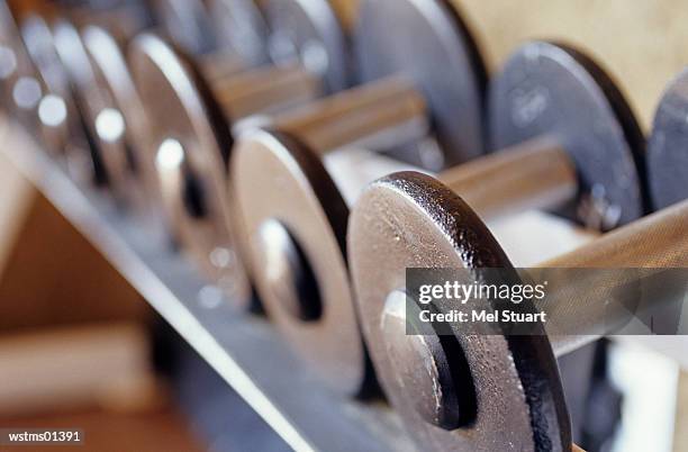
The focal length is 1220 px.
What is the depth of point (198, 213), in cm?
83.0
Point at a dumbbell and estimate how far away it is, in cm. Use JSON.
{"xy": [119, 121], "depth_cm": 93.9}
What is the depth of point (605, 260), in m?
0.625
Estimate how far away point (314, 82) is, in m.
0.963
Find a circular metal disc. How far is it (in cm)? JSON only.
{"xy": [189, 160], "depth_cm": 80.0}
